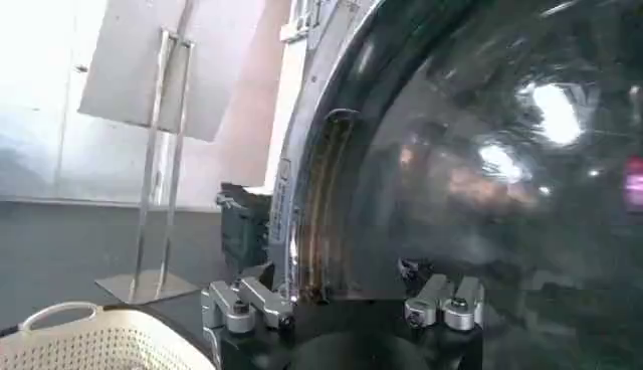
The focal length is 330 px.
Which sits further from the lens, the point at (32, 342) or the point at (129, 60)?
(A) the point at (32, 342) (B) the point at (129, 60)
B

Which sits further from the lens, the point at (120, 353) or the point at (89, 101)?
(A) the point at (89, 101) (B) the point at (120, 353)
A

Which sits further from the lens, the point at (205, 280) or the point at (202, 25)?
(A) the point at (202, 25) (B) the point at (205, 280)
B

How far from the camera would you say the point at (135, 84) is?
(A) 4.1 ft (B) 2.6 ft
A

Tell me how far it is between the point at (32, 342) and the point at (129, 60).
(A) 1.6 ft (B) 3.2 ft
B

